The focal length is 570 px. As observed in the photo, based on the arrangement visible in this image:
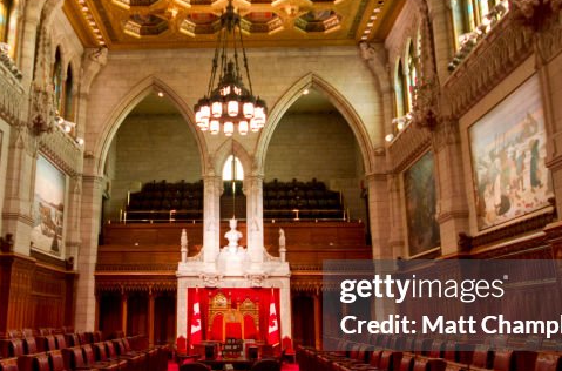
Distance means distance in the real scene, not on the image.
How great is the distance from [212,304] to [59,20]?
418 inches

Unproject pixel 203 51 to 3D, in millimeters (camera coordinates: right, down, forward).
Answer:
(-2945, -4987, 20985)

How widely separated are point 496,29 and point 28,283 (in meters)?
12.5

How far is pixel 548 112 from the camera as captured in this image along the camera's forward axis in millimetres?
9882

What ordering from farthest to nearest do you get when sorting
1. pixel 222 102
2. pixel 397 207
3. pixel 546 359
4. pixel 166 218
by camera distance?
pixel 166 218, pixel 397 207, pixel 222 102, pixel 546 359

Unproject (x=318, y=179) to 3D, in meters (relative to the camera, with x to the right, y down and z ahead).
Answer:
(1.69, -0.33, 28.71)

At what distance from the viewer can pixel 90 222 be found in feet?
63.9

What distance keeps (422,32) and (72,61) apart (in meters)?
11.4

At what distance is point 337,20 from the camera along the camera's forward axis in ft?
65.7

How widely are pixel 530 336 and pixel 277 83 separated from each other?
13.2 metres

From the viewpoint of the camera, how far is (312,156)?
29.0 m

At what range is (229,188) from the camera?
26.9 metres

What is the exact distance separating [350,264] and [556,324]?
11517 mm

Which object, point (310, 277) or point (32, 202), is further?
point (310, 277)

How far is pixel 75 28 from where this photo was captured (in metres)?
18.6

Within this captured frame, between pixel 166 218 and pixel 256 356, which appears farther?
pixel 166 218

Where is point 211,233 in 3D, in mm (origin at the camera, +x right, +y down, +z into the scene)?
(-2540, 1688, 20277)

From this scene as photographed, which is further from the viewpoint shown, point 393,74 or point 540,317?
point 393,74

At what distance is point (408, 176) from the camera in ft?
61.0

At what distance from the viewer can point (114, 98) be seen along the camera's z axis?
20439mm

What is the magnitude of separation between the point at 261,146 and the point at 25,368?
14401 millimetres

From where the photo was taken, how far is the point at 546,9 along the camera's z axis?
9.76 m

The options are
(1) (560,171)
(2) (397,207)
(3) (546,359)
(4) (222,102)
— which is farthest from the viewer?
(2) (397,207)
